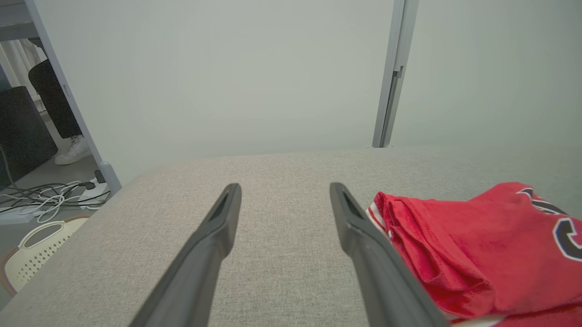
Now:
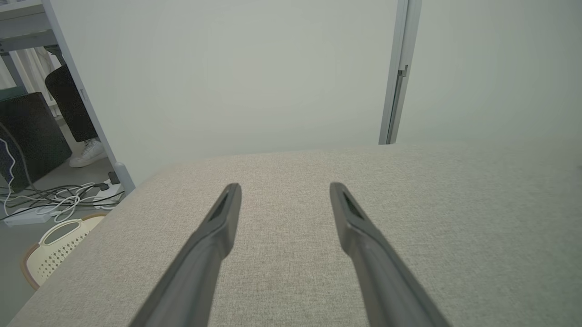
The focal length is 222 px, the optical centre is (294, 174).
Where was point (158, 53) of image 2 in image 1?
[144, 48]
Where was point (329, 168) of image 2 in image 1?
[322, 173]
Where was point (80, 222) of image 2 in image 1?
[62, 224]
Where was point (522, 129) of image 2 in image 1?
[514, 132]
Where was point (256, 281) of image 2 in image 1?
[241, 301]
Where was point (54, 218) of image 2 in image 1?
[37, 218]
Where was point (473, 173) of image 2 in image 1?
[469, 181]
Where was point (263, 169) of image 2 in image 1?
[253, 173]
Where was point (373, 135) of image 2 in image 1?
[366, 138]
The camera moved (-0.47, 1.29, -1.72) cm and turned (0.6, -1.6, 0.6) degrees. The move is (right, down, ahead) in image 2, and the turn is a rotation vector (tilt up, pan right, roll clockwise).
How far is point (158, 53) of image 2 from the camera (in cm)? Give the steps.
Match in image 1: (144, 48)
Lens distortion: too large to triangulate
Estimated depth ≈ 64.1 cm
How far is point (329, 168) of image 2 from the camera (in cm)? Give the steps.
Match in image 1: (322, 173)
Lens distortion: small
With the camera's turn undone = (322, 173) rotated by (-0.6, 1.6, -0.6) degrees = (328, 175)
Shift in y = 175 − 168 = 7 px, too small to triangulate
Estimated depth ≈ 40.0 cm
